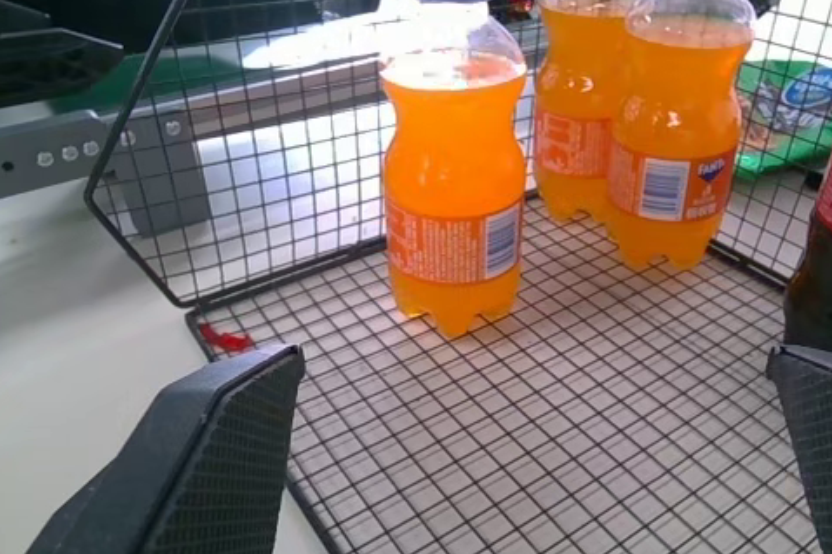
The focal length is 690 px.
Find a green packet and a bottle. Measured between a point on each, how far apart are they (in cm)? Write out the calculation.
Green packet: at (798, 101), depth ~ 52.8 cm
Bottle: at (453, 175), depth ~ 27.6 cm
Offset across the image ~ 28.4 cm
Depth offset = 52.8 - 27.6 = 25.2 cm
Distance = sqrt(offset across the image**2 + depth offset**2) = sqrt(28.4**2 + 25.2**2) = 38.0 cm
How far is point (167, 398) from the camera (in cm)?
7.6
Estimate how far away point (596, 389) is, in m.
0.298
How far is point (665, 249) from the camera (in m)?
0.358
